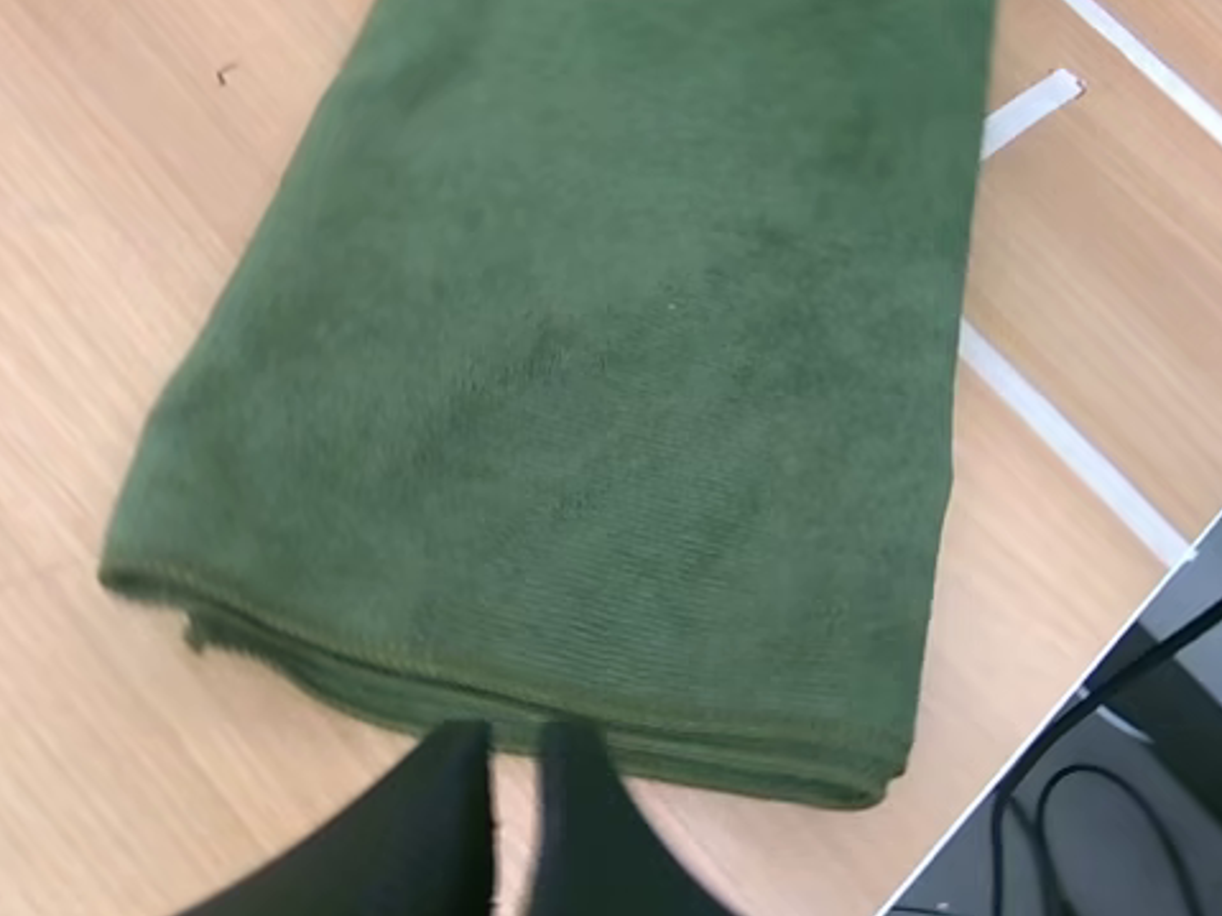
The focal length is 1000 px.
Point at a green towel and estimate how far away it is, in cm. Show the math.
Location: (552, 417)
Opposite edges: (247, 256), (953, 362)
Size in the image = √((953 - 247)² + (362 - 256)²) = 714 px
True size ≈ 20.3 cm
Distance from the camera = focal length × true size / size in the image = 1000 × 20.3 / 714 = 28.4 cm
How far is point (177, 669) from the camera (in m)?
0.232
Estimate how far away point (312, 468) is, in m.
0.242
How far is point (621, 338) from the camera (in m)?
0.273
